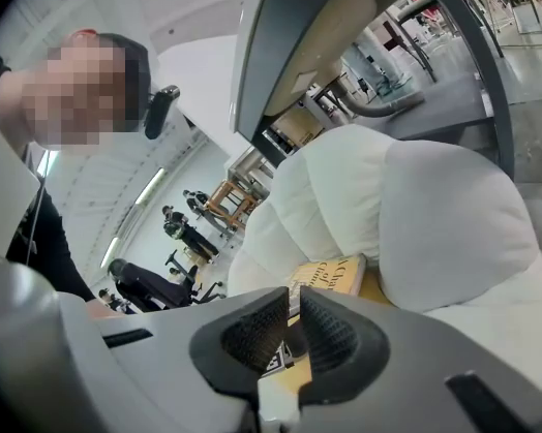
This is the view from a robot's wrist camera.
Judging from the image, how far is pixel (x=393, y=240) from pixel (x=276, y=183)? Answer in inches. Use a full sentence.
The direct distance between pixel (x=393, y=240) and pixel (x=276, y=183) works out to 14.9 inches.
Tell me: pixel (x=188, y=281) or pixel (x=276, y=183), which is nearer the camera? Use a full sentence.
In this photo, of pixel (x=188, y=281) and pixel (x=276, y=183), the one closer to the camera is pixel (x=276, y=183).
In this picture, how far from the camera is pixel (x=413, y=295)? Answer in inches. Use a full sentence.
Looking through the camera, pixel (x=413, y=295) is about 6.9 inches away.
Pick the nearer of pixel (x=315, y=294) and pixel (x=341, y=84). Use a full sentence.
Between pixel (x=341, y=84) and pixel (x=315, y=294), the nearer to the camera turns out to be pixel (x=315, y=294).
